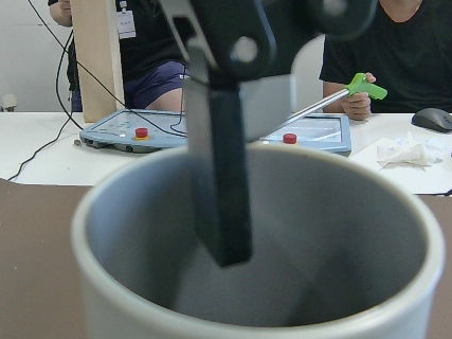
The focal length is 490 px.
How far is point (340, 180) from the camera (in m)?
0.139
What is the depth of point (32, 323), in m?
0.441
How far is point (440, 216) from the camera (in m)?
0.583
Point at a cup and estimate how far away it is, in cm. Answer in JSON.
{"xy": [325, 309], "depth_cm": 15.2}
